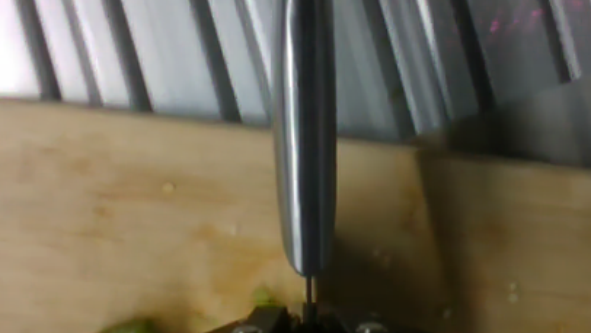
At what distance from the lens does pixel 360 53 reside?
12.21 inches

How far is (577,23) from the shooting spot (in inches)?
11.94

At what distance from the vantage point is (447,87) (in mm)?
309

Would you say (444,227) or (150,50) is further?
(150,50)

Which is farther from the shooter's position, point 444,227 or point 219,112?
point 219,112

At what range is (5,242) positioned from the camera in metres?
0.307

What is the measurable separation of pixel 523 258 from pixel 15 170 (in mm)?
232

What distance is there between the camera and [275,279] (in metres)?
0.300

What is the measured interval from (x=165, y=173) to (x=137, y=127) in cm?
2.4

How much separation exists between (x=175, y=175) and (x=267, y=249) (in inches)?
2.10

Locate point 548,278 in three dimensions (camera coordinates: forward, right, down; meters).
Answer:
(0.293, 0.113, 0.050)

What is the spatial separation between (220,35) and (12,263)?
0.463ft

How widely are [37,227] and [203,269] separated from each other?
0.255 ft

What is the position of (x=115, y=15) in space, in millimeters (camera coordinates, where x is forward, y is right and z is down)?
(316, -86, -72)

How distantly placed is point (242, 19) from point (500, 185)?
0.467 feet

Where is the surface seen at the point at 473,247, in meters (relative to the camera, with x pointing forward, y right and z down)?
(0.294, 0.080, 0.036)

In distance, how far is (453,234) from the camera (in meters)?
0.294

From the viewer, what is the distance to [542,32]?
30.4 centimetres

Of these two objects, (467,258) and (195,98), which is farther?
(195,98)

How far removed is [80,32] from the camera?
0.317m

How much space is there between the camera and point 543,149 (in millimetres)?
306
